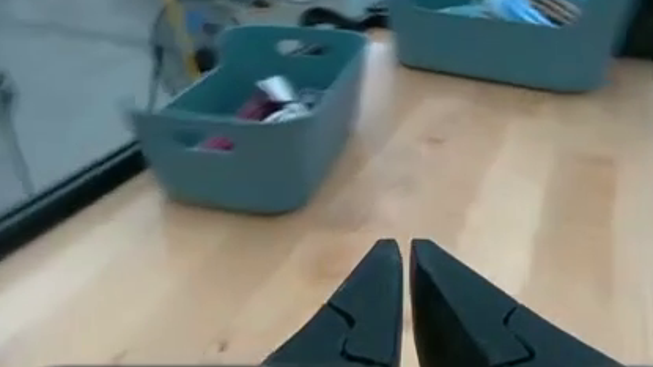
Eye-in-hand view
Q1. What's the z-distance of pixel 391,111 from the camera in cm? Reply in plain English.
A1. Pixel 391,111 is at a depth of 48.3 centimetres.

Q2. Please report the distance between the lens and pixel 553,70. Use cm. Reply in plain English.
A2. Relative to the camera, pixel 553,70 sits at a depth of 51.8 centimetres.

Q3. From the camera's point of view, is pixel 199,235 more than 50 centimetres away?
A3. No

Q4. Which is nearer in depth, pixel 145,215 or pixel 540,59? Reply in plain English.
A4. Weighing pixel 145,215 against pixel 540,59 for camera distance, the nearer is pixel 145,215.

